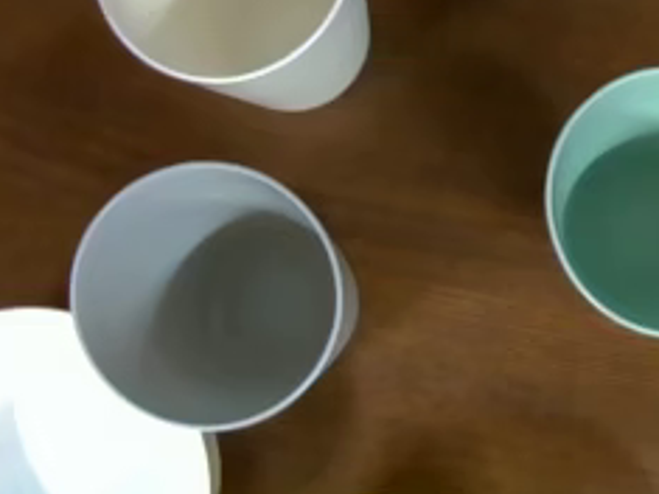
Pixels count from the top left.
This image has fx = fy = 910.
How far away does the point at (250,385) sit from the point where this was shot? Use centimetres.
~32.1cm
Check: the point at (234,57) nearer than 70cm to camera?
Yes
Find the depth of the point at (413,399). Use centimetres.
~34.2cm
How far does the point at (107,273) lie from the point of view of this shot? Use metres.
~0.293m
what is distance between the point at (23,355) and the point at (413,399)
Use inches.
~5.4in
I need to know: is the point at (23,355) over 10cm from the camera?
Yes
